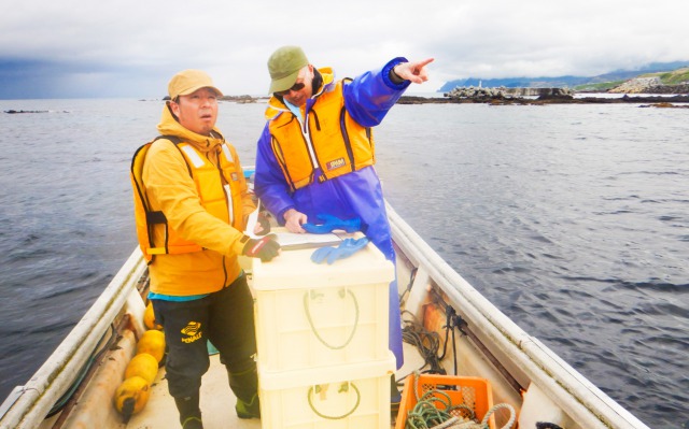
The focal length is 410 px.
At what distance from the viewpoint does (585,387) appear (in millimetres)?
2391

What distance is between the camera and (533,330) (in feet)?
24.9

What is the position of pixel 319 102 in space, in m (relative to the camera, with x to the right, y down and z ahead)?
(-0.17, -0.76, 2.77)

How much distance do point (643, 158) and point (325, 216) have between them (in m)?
26.7

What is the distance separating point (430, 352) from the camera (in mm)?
3836

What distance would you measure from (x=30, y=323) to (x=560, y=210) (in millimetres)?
15407

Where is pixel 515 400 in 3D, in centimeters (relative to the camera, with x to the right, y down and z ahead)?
(122, 133, 291)

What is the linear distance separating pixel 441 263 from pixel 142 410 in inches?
118

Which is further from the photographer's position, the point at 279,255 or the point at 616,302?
the point at 616,302

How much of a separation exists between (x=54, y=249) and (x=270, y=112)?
1250 cm

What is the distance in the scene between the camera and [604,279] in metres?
9.09

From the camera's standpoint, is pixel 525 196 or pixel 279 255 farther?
pixel 525 196

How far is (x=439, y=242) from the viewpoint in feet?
39.0

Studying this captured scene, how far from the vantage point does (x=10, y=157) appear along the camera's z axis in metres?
29.0

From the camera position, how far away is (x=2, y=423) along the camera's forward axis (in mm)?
2141

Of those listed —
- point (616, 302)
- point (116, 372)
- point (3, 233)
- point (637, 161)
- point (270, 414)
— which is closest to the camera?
point (270, 414)

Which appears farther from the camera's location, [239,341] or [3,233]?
[3,233]

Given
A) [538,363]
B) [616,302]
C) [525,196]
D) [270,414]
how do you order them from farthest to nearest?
1. [525,196]
2. [616,302]
3. [538,363]
4. [270,414]

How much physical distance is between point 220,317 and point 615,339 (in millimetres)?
7288

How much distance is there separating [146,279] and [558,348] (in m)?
6.57

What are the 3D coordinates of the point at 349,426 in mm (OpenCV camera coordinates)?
(26, 1121, 2150)

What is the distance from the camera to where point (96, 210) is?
16.1 m

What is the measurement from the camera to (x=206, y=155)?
2463mm
